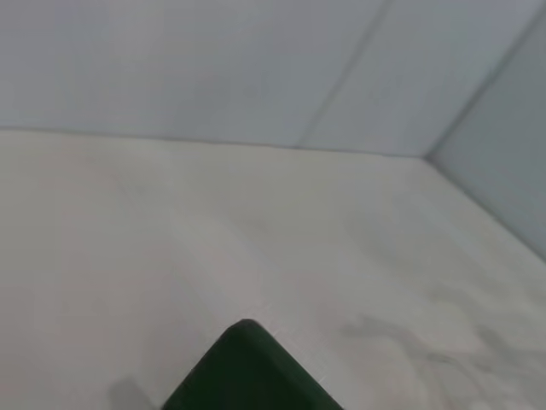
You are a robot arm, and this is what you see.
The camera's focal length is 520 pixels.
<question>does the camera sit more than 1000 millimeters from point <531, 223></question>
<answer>no</answer>
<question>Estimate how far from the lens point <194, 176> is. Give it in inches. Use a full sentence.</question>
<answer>The camera is separated from point <194, 176> by 18.6 inches.</answer>
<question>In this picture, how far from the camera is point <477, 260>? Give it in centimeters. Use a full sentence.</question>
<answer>The camera is separated from point <477, 260> by 66.8 centimeters.</answer>
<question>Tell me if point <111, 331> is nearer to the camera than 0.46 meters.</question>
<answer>yes</answer>
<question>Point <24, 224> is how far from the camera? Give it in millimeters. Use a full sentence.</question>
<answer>From the lens, point <24, 224> is about 322 millimeters away.</answer>
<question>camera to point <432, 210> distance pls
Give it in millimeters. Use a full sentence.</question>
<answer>Point <432, 210> sits 726 millimeters from the camera.</answer>
